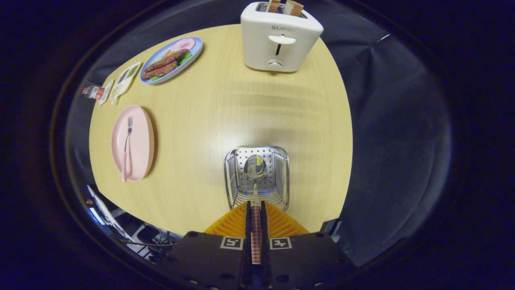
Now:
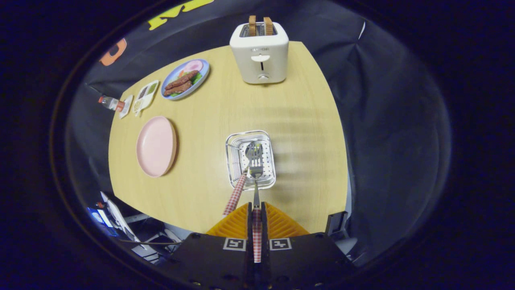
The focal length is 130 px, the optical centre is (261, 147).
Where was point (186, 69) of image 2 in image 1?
[174, 48]
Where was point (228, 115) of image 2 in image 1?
[221, 105]
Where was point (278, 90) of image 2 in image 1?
[288, 81]
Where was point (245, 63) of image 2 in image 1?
[255, 43]
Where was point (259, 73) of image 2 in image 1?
[270, 58]
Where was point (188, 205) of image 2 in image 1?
[174, 209]
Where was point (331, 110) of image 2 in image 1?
[342, 112]
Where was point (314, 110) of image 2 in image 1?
[324, 110]
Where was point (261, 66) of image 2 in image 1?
[276, 50]
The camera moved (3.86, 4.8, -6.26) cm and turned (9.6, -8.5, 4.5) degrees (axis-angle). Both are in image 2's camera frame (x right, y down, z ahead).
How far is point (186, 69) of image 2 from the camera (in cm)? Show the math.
In image 1: (174, 48)
Lens distortion: too large to triangulate
Depth by eye ~ 34.7 cm
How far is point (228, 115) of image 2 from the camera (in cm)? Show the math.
In image 1: (221, 105)
Lens distortion: too large to triangulate
Depth by eye ~ 33.5 cm
